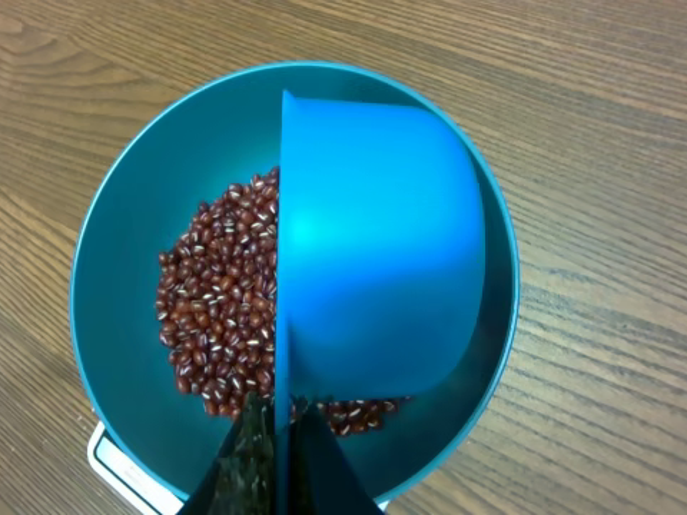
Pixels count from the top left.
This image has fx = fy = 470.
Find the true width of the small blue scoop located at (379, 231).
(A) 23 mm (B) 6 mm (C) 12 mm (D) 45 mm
(D) 45 mm
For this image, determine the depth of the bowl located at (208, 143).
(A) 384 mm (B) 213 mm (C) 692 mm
(B) 213 mm
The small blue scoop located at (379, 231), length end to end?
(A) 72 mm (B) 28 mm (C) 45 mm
(A) 72 mm
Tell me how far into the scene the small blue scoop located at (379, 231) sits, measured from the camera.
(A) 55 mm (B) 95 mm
(B) 95 mm
